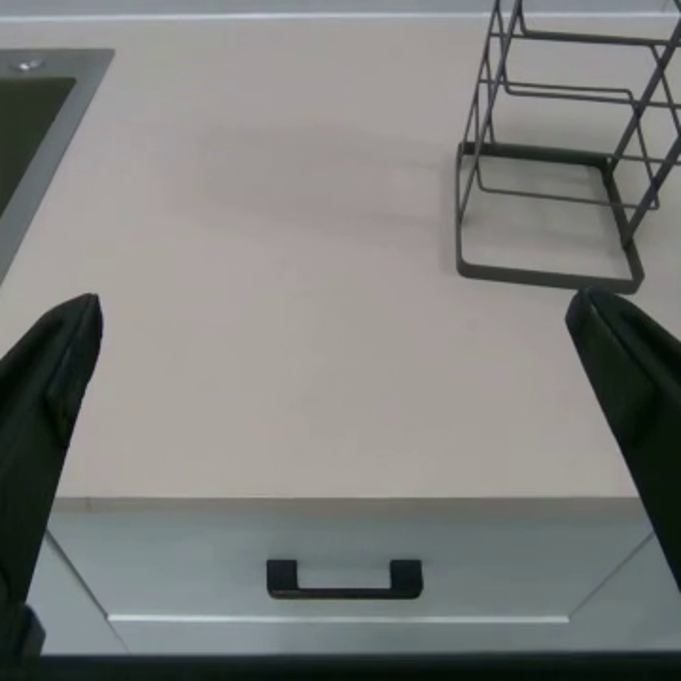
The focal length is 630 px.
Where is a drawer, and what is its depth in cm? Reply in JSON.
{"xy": [517, 557], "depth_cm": 40.3}
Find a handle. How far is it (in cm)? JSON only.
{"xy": [403, 589], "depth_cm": 41.4}
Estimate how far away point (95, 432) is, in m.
0.337
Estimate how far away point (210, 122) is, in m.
0.548
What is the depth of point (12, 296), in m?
0.406
